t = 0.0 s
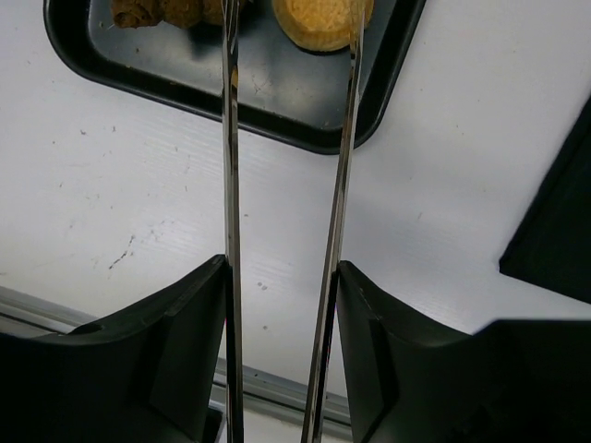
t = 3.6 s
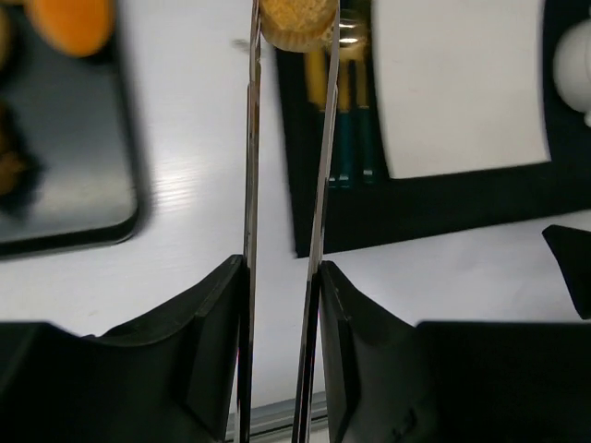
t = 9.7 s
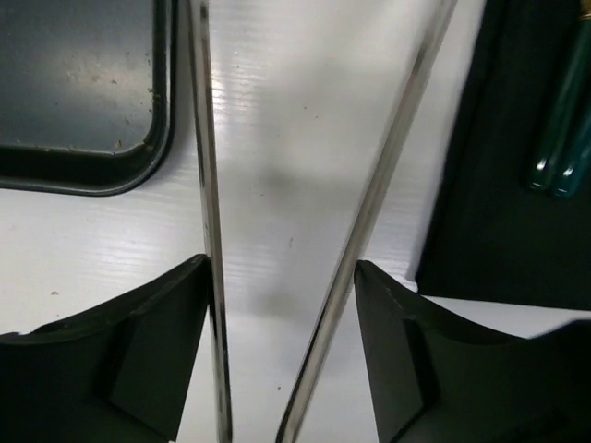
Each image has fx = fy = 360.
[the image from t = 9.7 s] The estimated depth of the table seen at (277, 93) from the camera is 18 centimetres.
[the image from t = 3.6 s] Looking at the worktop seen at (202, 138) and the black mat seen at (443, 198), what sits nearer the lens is the worktop.
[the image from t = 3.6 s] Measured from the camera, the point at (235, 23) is 36 centimetres away.
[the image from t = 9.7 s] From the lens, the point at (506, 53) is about 17 centimetres away.
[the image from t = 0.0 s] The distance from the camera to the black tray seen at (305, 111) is 27 centimetres.
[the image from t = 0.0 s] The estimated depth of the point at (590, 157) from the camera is 26 centimetres.
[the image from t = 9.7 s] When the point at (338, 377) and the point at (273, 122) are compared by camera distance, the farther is the point at (338, 377).
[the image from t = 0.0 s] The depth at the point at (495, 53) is 25 centimetres.
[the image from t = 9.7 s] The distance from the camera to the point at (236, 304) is 21 centimetres.
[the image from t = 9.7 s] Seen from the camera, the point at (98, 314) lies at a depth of 9 centimetres.
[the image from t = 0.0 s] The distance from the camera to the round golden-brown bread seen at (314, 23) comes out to 22 centimetres.
